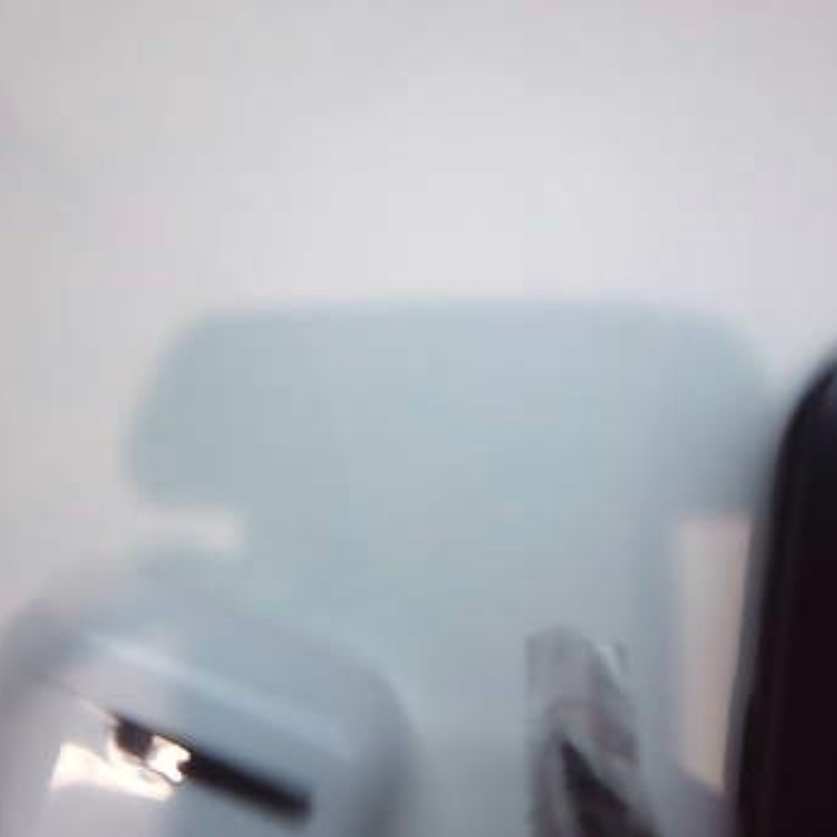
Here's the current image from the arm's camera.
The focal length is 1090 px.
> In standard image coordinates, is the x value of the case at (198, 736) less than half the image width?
yes
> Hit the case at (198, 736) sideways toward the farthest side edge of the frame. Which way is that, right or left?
right
